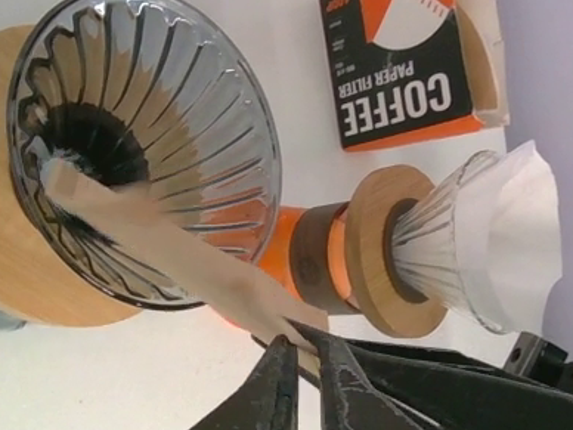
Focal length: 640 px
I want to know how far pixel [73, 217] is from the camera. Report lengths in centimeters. 19.4 cm
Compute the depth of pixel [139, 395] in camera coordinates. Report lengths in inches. 15.1 in
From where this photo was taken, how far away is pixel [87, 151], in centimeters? 27.3 cm
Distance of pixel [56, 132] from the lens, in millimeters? 255 mm
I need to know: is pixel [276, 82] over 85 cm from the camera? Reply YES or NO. NO
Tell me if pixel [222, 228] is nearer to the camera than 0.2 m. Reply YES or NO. NO
